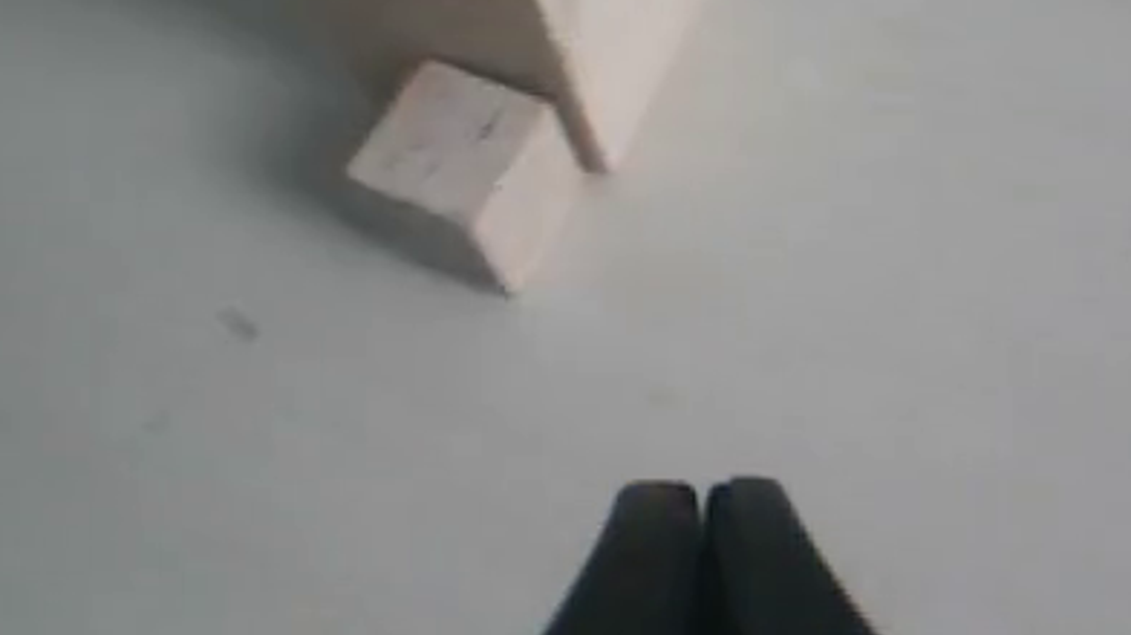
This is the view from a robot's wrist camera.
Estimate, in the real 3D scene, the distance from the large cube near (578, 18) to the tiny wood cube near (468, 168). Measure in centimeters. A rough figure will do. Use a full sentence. The vector from the large cube near (578, 18) to the tiny wood cube near (468, 168) has a length of 5 cm.
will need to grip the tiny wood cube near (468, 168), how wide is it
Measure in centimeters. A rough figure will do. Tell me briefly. The tiny wood cube near (468, 168) measures 5 cm across.
